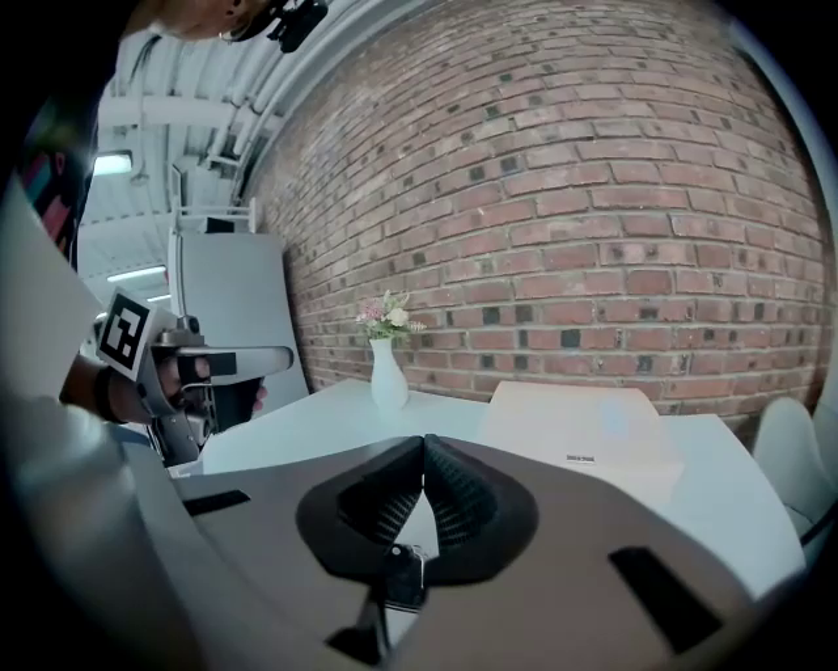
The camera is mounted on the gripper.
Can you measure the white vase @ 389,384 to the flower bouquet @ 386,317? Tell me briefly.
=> As the crow flies, the white vase @ 389,384 to the flower bouquet @ 386,317 is 0.18 m.
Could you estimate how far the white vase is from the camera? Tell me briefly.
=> In camera coordinates, the white vase has a depth of 0.53 m.
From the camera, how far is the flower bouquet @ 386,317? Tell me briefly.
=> Seen from the camera, the flower bouquet @ 386,317 lies at a depth of 0.47 m.
